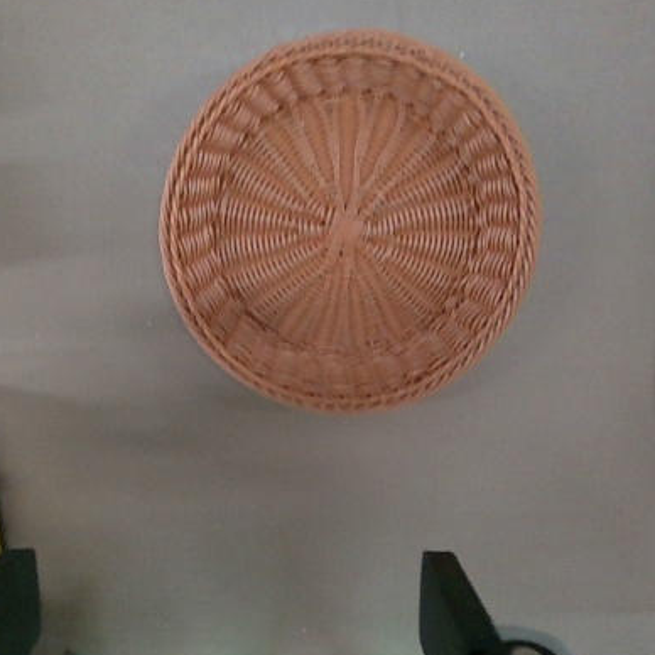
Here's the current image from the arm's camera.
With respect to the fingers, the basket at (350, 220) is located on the right.
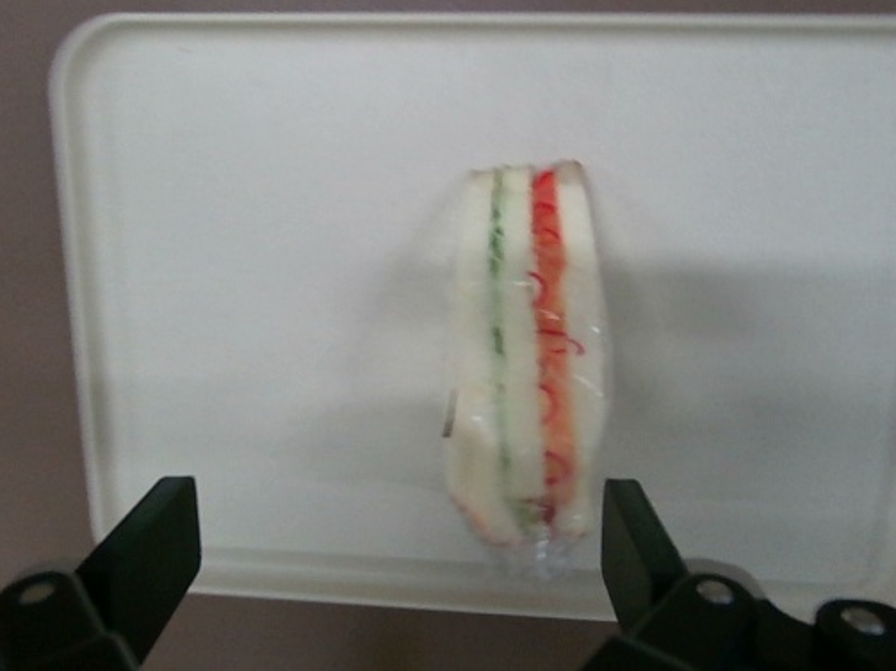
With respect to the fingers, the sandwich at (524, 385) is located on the right.
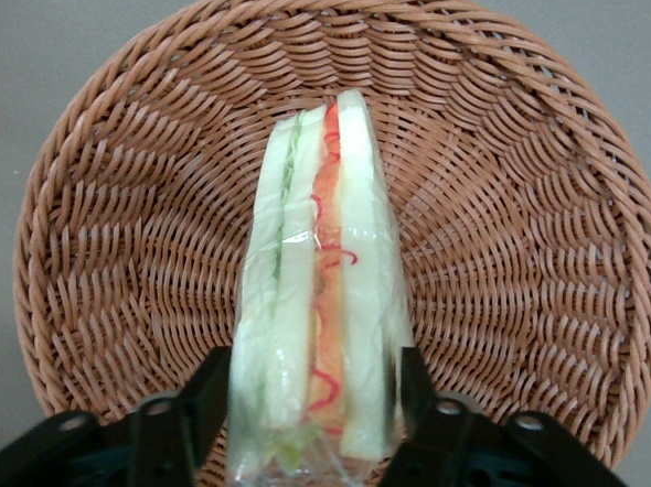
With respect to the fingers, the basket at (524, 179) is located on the right.
